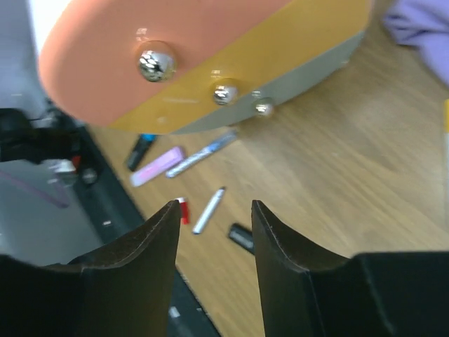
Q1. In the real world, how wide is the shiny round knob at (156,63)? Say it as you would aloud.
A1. two centimetres

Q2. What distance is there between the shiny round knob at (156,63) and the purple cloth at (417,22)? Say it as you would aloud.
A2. twenty-three centimetres

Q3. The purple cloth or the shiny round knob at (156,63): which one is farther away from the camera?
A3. the purple cloth

